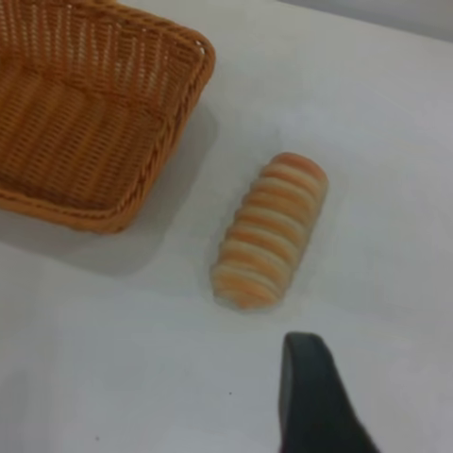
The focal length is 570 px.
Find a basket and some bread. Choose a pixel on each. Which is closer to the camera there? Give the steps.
Basket: at (45, 109), depth ≈ 55.9 cm
Bread: at (265, 241), depth ≈ 44.9 cm
Depths: 44.9 < 55.9
Closer: bread
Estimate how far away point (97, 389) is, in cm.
43.9
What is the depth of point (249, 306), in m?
0.454
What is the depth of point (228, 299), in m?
0.468
